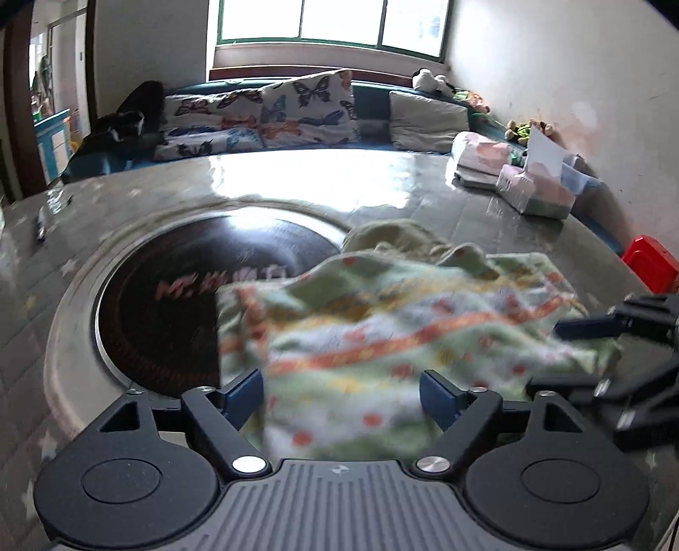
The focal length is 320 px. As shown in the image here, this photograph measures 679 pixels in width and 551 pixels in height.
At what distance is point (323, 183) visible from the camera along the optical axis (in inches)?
15.85

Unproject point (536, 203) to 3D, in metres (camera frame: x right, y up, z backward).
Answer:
(0.301, 0.148, -0.406)

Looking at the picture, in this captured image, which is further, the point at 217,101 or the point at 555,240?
the point at 217,101

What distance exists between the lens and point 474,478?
51 millimetres

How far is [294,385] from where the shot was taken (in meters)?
0.160

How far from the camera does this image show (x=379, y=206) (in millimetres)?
365

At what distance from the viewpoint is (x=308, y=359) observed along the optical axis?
0.573ft

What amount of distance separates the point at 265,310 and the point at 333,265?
0.203 ft

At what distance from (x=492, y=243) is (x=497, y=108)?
229.5cm

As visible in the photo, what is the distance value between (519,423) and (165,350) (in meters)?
0.207

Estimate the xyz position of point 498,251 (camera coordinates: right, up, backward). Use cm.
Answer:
(17.9, 5.3, -32.7)

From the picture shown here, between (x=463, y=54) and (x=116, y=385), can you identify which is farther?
(x=463, y=54)

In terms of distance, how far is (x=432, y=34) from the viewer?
2065mm

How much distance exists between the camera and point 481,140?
53.8cm

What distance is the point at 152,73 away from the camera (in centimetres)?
126.4

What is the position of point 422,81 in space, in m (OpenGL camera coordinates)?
(0.558, 1.504, -1.757)

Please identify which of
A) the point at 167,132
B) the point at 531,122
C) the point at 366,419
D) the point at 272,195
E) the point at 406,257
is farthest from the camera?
the point at 531,122

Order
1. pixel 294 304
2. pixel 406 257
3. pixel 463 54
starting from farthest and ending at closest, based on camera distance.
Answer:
pixel 463 54
pixel 406 257
pixel 294 304

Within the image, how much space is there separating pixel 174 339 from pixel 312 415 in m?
0.119

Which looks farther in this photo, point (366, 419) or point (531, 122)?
point (531, 122)

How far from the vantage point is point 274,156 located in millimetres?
475

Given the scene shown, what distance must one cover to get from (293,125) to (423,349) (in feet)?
5.669

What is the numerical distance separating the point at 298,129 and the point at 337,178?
4.580 ft
